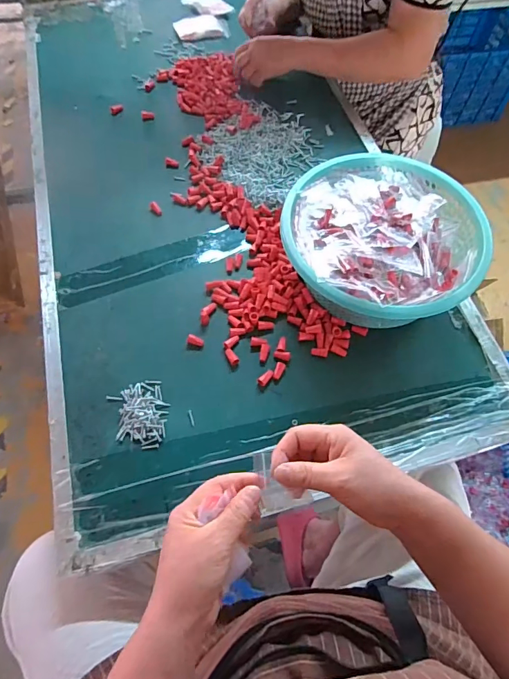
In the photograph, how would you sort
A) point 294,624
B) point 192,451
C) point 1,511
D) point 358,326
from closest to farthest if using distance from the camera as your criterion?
point 294,624
point 192,451
point 358,326
point 1,511

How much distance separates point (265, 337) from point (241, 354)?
4.3 centimetres

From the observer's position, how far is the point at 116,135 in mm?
792

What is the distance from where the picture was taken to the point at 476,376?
57.6cm

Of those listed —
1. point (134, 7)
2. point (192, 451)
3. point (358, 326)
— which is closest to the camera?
point (192, 451)

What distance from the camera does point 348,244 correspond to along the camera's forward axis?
0.552 m

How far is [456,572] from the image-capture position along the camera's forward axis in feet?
1.131

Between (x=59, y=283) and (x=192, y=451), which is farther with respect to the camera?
(x=59, y=283)

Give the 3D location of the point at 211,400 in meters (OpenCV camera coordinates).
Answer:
(-0.055, 0.078, 0.556)

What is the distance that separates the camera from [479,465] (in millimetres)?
1242

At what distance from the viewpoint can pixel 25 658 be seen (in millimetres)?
486

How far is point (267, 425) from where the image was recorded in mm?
540

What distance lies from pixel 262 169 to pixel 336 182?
183mm

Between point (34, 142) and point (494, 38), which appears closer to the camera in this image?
point (34, 142)

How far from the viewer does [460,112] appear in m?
1.939

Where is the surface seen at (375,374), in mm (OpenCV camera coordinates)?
(162, 47, 572)

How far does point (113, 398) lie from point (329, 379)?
282 millimetres

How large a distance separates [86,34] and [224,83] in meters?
0.366

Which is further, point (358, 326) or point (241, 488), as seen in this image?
point (358, 326)

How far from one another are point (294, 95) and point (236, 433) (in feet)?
2.270

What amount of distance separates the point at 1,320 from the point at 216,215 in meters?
1.076

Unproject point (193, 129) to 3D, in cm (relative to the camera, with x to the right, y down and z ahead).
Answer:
(-11.2, -38.8, 79.3)

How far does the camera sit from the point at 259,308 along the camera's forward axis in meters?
0.601
